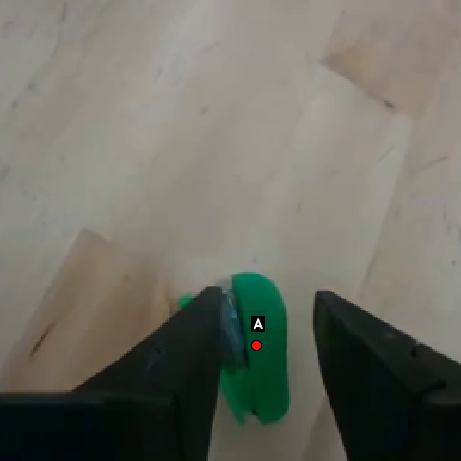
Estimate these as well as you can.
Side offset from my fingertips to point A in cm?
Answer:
0.3 cm to the left
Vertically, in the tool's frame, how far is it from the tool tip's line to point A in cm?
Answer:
0.8 cm down
